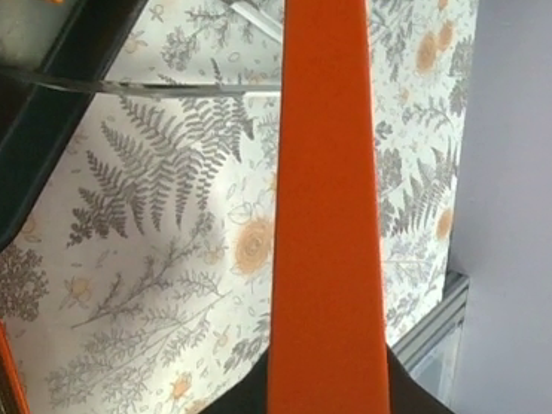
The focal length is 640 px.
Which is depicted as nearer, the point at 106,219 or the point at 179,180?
the point at 106,219

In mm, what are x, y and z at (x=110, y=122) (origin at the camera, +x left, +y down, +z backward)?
(90, -46, -371)

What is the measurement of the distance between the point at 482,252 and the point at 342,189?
0.831 m

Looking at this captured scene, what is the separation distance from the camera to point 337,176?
10.6cm

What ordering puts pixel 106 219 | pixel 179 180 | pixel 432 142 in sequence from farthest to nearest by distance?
pixel 432 142
pixel 179 180
pixel 106 219

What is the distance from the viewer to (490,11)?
30.03 inches

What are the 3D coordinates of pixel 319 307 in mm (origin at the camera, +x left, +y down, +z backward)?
(-7, 15, -94)

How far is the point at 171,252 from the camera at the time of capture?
433 millimetres

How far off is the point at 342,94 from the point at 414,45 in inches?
20.71

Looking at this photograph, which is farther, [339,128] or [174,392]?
[174,392]

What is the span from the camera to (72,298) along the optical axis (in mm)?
380

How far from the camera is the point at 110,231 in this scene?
389 millimetres

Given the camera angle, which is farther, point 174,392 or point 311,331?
point 174,392

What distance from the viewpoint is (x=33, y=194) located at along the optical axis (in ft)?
1.038

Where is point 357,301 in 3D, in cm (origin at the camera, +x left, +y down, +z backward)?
(-1.2, 1.4, -9.4)

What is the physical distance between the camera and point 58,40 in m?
0.333

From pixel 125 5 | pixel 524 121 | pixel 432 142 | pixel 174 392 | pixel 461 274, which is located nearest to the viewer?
pixel 125 5

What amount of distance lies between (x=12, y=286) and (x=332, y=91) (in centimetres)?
28.1

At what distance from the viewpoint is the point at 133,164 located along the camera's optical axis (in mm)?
390

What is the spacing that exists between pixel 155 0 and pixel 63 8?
0.192 ft

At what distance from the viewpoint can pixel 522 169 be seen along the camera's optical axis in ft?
2.639

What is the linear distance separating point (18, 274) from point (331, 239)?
0.949 ft

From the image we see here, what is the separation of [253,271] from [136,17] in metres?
0.232
